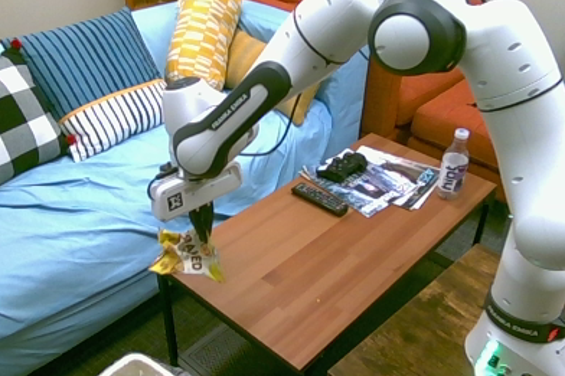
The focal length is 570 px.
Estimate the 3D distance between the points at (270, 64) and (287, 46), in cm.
3.5
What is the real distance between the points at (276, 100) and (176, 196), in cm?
32.7
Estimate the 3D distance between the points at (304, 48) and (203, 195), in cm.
40.0
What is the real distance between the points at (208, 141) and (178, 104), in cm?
12.8
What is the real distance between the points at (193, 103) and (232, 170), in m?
0.196
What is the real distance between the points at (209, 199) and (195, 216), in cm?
4.4
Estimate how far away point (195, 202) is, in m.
1.103
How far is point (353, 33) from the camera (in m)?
0.791
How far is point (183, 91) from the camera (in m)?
0.974
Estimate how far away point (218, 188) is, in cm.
113.0
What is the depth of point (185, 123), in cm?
99.6
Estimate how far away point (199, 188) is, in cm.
110.1
